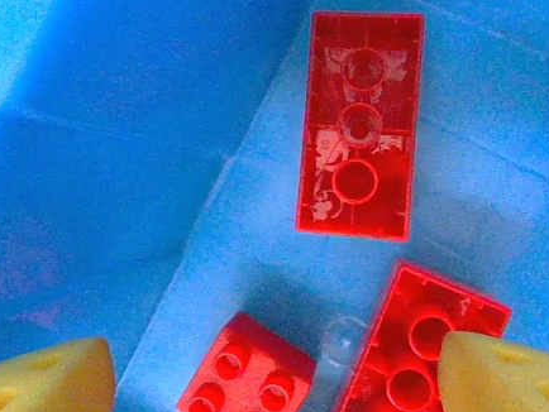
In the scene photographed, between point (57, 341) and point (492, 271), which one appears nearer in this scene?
point (57, 341)

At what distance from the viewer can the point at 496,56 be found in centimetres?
15.4

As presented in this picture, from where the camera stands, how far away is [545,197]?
0.157m

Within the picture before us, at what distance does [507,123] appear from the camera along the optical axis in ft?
0.512

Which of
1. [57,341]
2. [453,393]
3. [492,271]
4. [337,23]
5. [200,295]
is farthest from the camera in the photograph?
[200,295]

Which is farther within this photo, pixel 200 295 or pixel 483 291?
pixel 200 295

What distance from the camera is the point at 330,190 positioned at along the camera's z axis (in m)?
0.150

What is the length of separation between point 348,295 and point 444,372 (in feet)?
0.271

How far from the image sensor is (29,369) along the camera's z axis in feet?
0.258

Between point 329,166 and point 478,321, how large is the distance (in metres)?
0.060

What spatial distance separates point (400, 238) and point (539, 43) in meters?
0.074

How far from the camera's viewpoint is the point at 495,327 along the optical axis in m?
0.137

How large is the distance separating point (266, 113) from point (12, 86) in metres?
0.110

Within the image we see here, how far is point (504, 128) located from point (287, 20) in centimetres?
7.7

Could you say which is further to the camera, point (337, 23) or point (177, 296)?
point (177, 296)

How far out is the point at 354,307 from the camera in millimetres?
175

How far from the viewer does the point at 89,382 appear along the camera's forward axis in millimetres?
85

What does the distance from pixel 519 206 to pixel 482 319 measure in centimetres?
4.3

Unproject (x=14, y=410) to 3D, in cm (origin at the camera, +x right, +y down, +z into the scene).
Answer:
(-3.4, 2.7, 6.6)

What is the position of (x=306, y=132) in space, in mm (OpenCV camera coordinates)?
(10, -23, 150)

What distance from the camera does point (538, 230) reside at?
159mm

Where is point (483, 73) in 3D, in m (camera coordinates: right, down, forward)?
(0.067, -0.042, 0.156)

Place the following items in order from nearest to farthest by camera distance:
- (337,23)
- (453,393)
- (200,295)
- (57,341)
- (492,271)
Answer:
(453,393) → (57,341) → (337,23) → (492,271) → (200,295)
